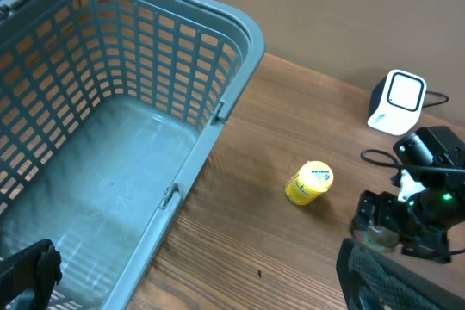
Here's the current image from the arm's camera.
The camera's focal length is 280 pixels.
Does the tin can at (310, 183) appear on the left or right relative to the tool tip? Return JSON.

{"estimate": "right"}

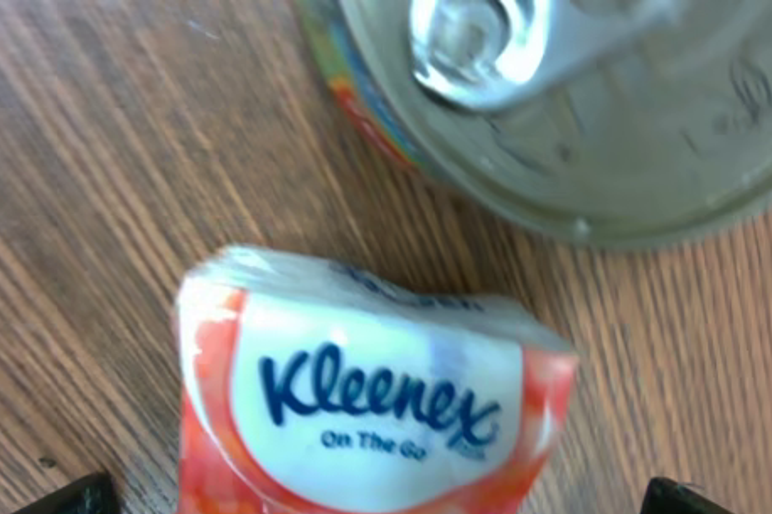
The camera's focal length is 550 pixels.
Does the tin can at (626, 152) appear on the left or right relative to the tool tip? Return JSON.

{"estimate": "right"}

